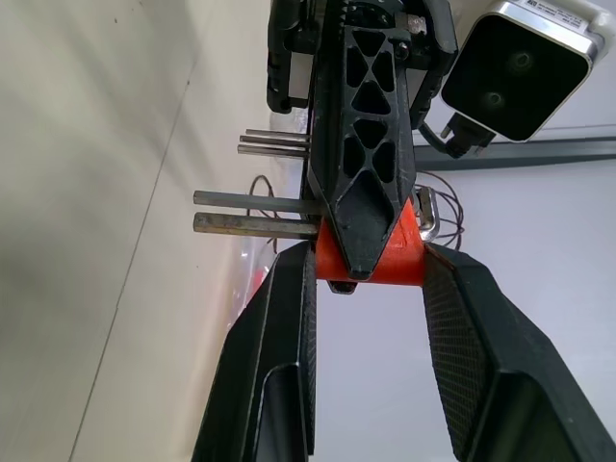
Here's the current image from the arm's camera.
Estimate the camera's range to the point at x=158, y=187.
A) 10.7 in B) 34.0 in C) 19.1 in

A)

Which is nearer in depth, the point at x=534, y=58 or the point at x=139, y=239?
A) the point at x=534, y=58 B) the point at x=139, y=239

A)

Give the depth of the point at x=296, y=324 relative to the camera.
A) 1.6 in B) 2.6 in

B)

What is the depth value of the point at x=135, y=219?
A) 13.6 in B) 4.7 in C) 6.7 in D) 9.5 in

D)

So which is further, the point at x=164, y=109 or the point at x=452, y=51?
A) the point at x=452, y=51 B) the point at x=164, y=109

B)

